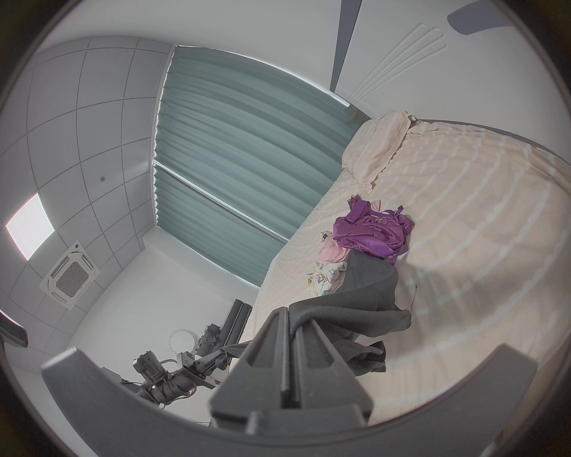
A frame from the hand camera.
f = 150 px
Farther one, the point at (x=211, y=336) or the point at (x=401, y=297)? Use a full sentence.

Between the point at (x=211, y=336) and the point at (x=401, y=297), the greater distance from the camera belongs to the point at (x=211, y=336).

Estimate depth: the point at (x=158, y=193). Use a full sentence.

Along the camera's viewing axis, the point at (x=158, y=193) is 2.34 metres out.

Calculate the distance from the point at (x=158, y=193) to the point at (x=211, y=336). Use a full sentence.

The point at (x=158, y=193) and the point at (x=211, y=336) are 2.70 metres apart.

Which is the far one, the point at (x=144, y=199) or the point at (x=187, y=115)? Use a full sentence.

Of the point at (x=144, y=199) and the point at (x=187, y=115), the camera is farther from the point at (x=144, y=199).

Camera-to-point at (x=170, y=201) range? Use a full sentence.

The depth of the point at (x=170, y=201) is 2.37 metres.

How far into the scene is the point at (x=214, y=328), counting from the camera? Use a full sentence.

The z-distance from the camera to the point at (x=214, y=328) is 2.24 metres.

